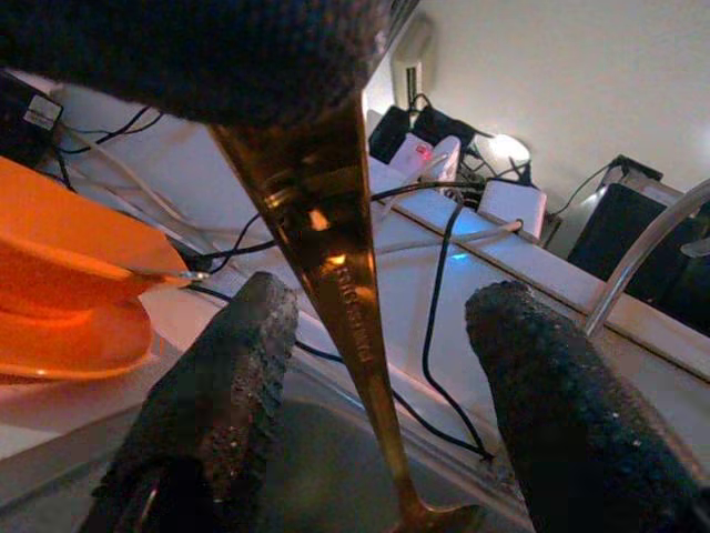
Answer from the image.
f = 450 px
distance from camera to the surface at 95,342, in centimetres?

That's 27.6 centimetres.

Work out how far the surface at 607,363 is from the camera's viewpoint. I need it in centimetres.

About 7.2 centimetres from the camera.

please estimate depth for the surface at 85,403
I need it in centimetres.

It's about 23.0 centimetres away.

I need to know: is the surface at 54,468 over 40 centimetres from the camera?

No.

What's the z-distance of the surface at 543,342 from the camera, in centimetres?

The depth is 7.4 centimetres.

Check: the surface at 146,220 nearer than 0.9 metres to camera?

Yes.

